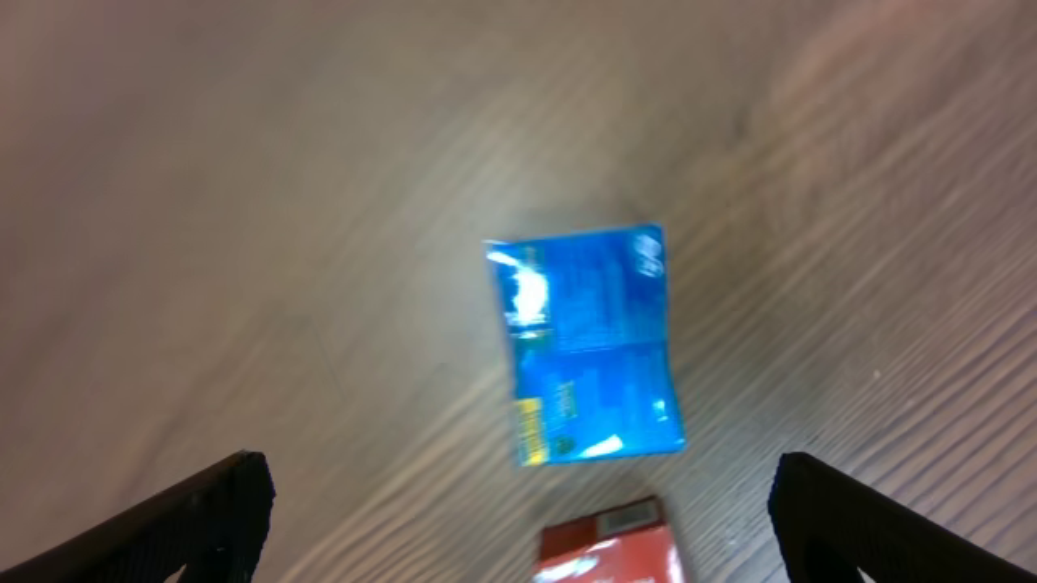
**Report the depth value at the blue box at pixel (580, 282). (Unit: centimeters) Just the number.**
25.2

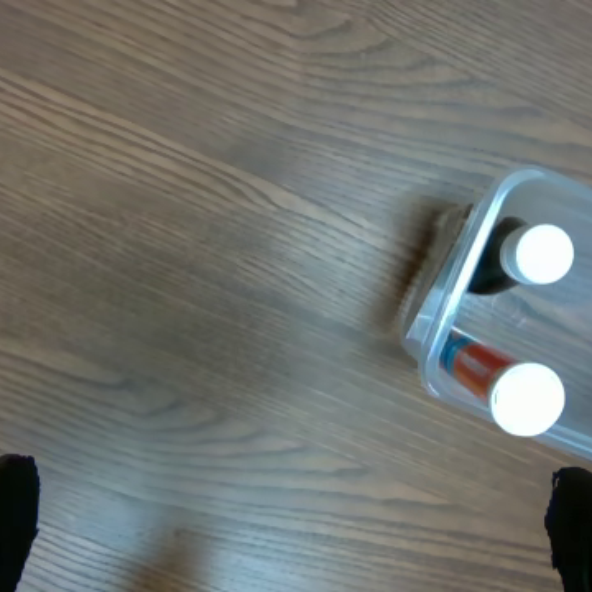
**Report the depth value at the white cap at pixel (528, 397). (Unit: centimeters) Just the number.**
24.0

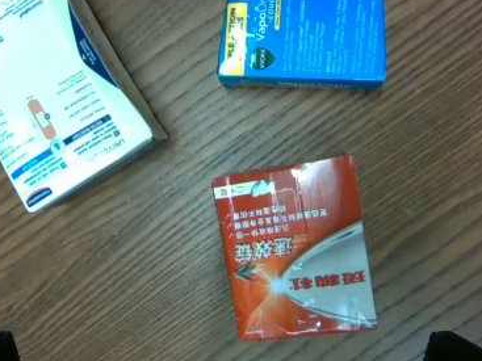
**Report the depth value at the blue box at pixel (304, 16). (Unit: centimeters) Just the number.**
20.4

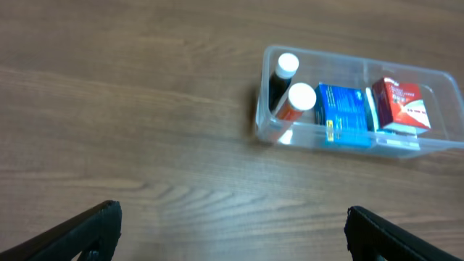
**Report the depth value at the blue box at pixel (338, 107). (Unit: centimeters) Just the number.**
40.3

